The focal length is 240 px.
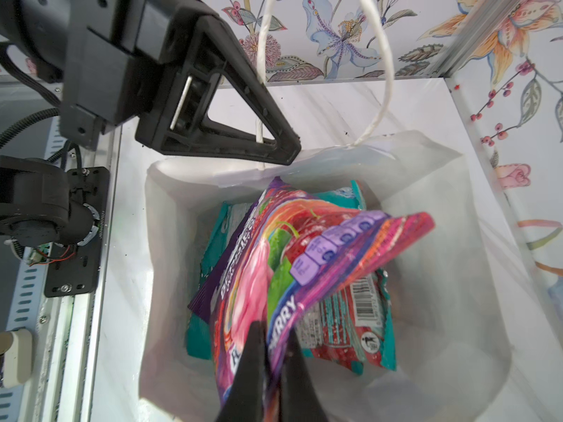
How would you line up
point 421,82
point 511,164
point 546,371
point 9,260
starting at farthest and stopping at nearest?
point 421,82 > point 511,164 > point 546,371 > point 9,260

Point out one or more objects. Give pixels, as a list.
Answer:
- glossy purple berry-printed snack packet [305, 256]
- teal-and-red packet [353, 325]

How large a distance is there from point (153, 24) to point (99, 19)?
0.017 metres

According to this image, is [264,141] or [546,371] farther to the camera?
[546,371]

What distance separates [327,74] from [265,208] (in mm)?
539

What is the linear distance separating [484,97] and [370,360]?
1.972ft

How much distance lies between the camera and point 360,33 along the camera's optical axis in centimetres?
48.5

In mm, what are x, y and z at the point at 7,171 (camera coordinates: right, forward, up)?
(-303, 242, 40)

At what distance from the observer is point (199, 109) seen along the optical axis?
12.0 centimetres

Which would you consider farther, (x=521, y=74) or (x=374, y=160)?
(x=521, y=74)

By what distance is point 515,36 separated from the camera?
0.451m

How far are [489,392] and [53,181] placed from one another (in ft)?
1.396

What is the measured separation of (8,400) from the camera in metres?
0.304

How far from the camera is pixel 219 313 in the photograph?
0.407ft

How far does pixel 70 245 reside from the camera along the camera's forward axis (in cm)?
35.4

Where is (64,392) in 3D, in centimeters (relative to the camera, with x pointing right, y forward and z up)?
(-29.3, 31.5, -23.0)

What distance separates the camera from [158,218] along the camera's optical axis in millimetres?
153

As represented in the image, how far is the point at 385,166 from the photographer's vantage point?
0.187m
